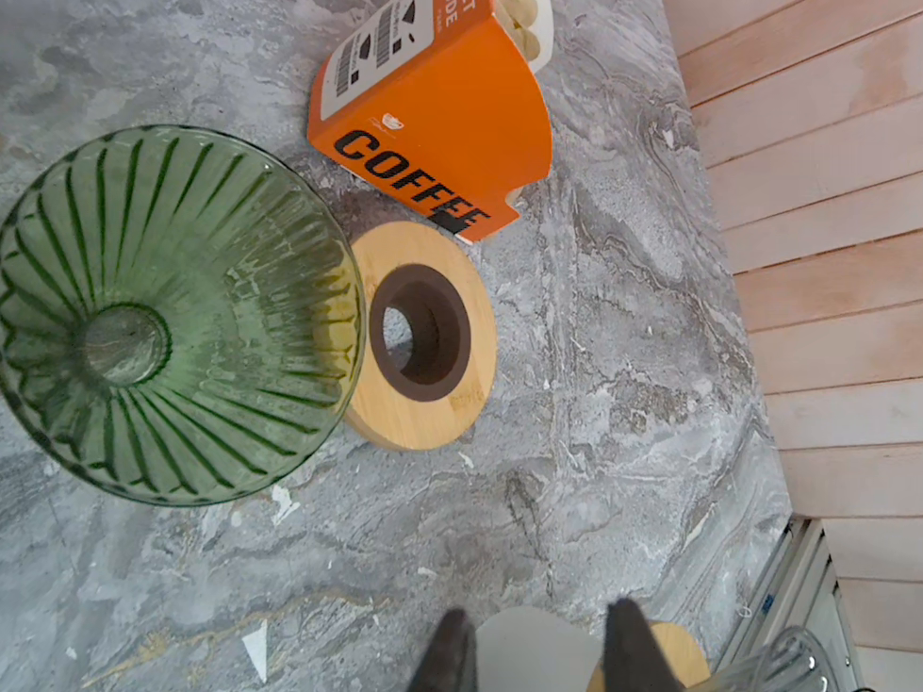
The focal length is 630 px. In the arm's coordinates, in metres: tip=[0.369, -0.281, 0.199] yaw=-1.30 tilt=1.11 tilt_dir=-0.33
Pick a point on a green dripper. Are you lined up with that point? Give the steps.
Green dripper: pixel (173, 316)
Going straight down, the gripper lands at: (106, 590)
Gap right in the image ~ 0.001 m
Gap up in the image ~ 0.086 m
Image right, in the arm's axes = (cos(yaw), sin(yaw)) = (cos(-1.30), sin(-1.30)) = (0.267, -0.964)
Image up, in the arm's axes = (-sin(yaw), cos(yaw)) = (0.964, 0.267)
Move = gap right * image right + gap up * image up = 0.001 * (0.267, -0.964) + 0.086 * (0.964, 0.267) = (0.083, 0.022) m
Goal = tip + move = (0.369, -0.281) + (0.083, 0.022) = (0.452, -0.259) m
Length of the move = sqrt(0.083**2 + 0.022**2) = 0.086 m
Lined up (within 0.02 m)? 0.086 >= 0.02, so no
